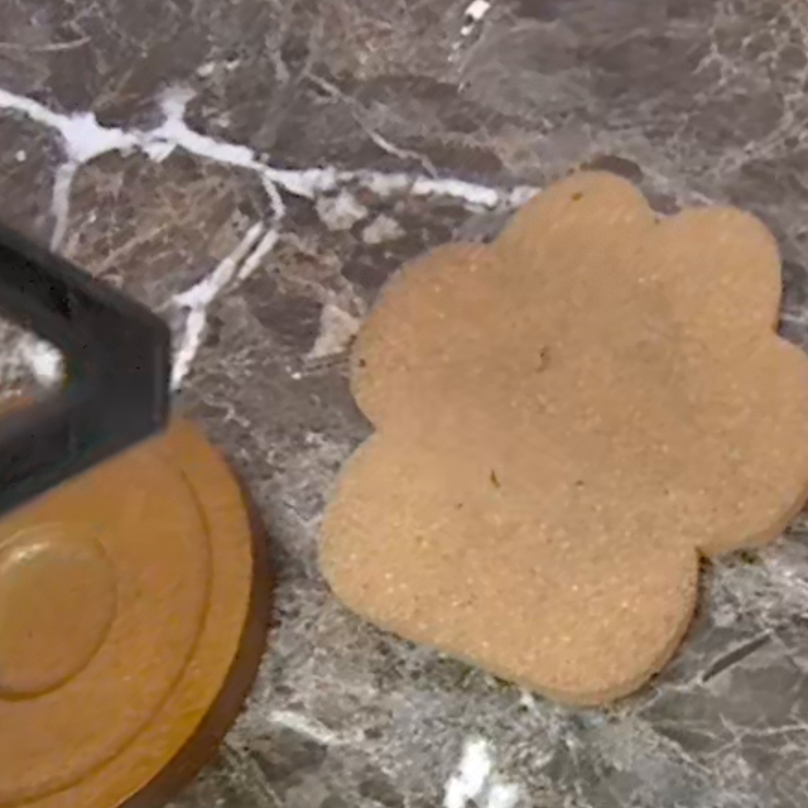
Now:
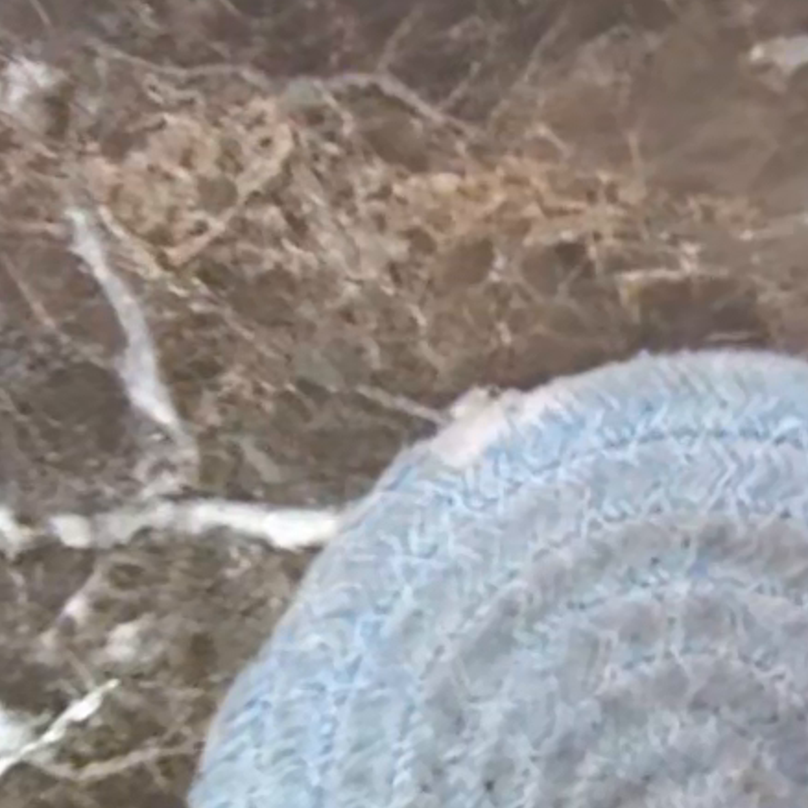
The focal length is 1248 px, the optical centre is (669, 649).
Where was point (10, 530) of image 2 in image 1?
out of view
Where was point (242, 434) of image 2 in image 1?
out of view
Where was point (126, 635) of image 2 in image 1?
out of view
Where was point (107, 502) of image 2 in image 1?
out of view
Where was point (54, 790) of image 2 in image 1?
out of view
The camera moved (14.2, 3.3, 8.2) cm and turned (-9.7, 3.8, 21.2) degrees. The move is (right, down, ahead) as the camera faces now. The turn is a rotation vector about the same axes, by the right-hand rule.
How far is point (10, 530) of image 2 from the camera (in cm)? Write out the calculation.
Match in image 1: out of view, so can't triangulate
Depth by eye ≈ 16.1 cm
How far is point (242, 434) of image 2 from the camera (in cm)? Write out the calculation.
Match in image 1: out of view, so can't triangulate
Depth by eye ≈ 15.6 cm
